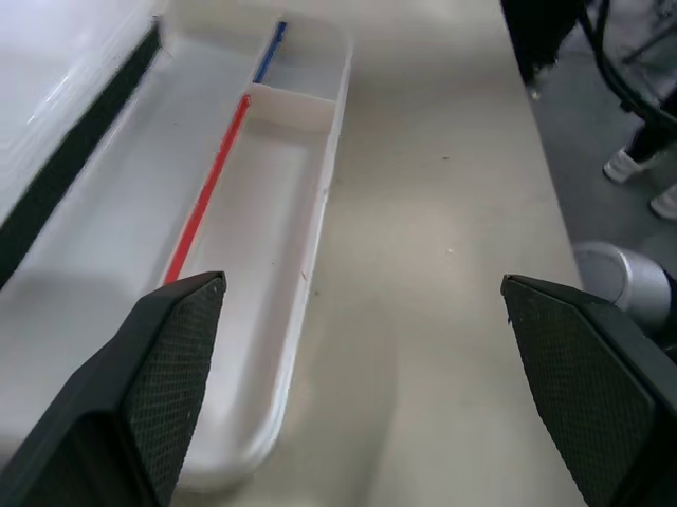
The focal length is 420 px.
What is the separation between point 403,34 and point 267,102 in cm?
10.4

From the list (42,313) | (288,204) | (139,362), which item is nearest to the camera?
(139,362)

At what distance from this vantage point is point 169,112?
0.162 metres

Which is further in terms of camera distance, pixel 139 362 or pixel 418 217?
pixel 418 217

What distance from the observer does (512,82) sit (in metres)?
0.219

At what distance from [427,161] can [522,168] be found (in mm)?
45

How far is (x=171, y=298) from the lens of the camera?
76 mm

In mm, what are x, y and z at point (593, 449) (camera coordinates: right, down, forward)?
(42, 32, 68)

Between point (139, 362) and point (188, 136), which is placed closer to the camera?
point (139, 362)

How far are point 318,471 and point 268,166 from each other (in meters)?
0.106

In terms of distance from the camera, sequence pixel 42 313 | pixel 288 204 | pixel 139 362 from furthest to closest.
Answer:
pixel 288 204 > pixel 42 313 > pixel 139 362

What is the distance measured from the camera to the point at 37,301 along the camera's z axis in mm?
115

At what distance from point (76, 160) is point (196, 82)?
2.45 inches

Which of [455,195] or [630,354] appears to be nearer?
[630,354]

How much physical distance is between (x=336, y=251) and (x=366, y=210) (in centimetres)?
2.3

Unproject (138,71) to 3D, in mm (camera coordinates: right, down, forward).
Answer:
(-79, -73, 163)

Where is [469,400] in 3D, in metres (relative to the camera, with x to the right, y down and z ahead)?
(0.039, 0.044, 0.126)

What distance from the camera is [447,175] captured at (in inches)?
6.92

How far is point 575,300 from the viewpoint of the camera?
0.252ft

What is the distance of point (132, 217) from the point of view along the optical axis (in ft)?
0.442

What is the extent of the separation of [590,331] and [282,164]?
0.121 meters

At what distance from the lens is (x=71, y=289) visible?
11.8 cm

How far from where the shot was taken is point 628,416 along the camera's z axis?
0.198 ft
